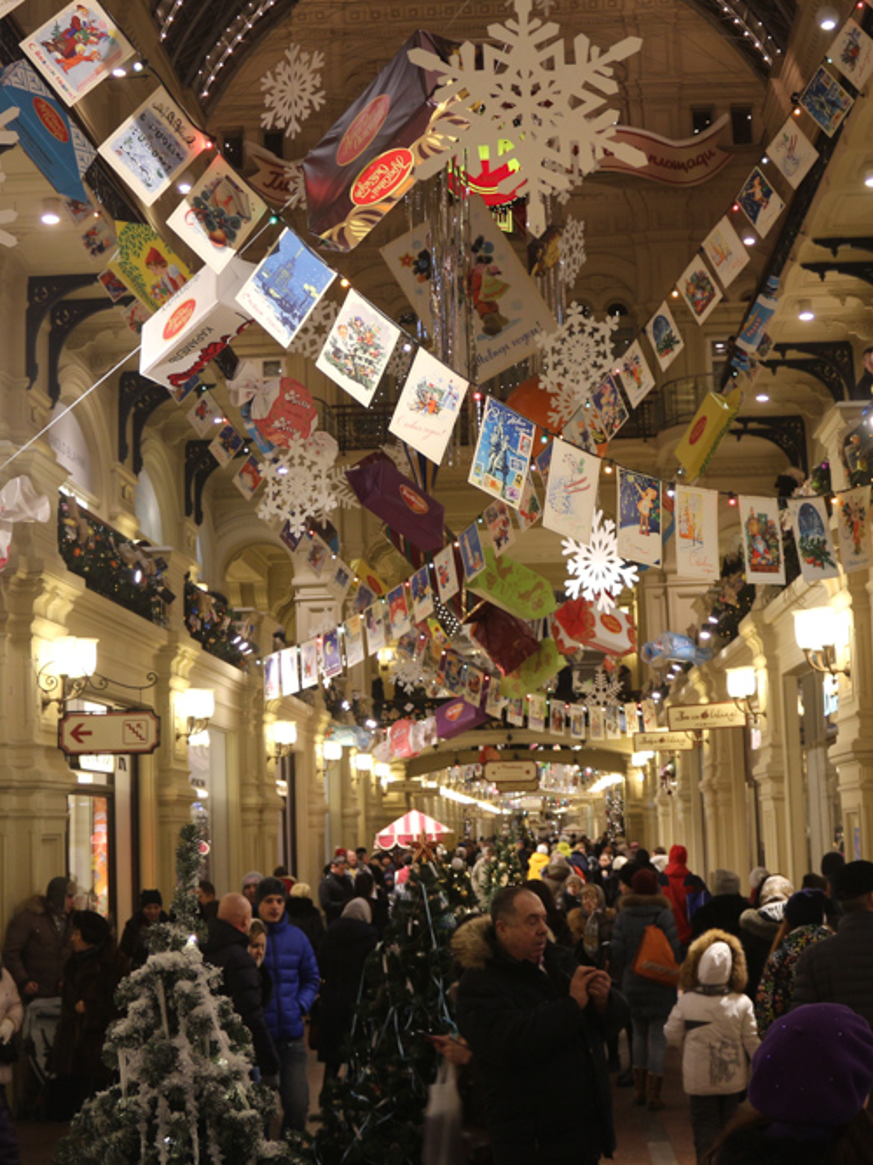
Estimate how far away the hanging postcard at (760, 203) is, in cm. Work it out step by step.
Edge pixels: (759, 168), (760, 238)
Physical size ≈ 36.7 cm
Apparent size = sqrt((760 - 759)^2 + (238 - 168)^2) = 70 px
Focal length ≈ 1560 px
Distance from the camera = focal length * physical size / apparent size = 1560 * 36.7 / 70 = 817.9 cm
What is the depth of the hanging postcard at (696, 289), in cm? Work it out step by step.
Edge pixels: (698, 253), (698, 324)
Physical size ≈ 41.3 cm
Apparent size = 324 - 253 = 71 px
Distance from the camera = focal length * physical size / apparent size = 1560 * 41.3 / 71 = 907.4 cm
